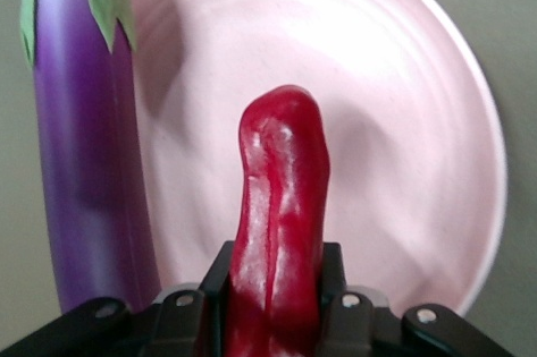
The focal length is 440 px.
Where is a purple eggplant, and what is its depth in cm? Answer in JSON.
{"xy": [82, 126], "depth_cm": 16.2}
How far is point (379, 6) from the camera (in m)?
0.167
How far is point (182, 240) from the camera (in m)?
0.218
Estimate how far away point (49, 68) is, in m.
0.159
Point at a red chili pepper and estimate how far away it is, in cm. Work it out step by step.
Pixel: (276, 215)
Endpoints: (237, 233), (321, 239)
Size in the image = √((321 - 237)² + (239 - 233)²) = 84 px
Real size ≈ 2.5 cm
Depth = focal length × real size / size in the image = 440 × 2.5 / 84 = 13.1 cm
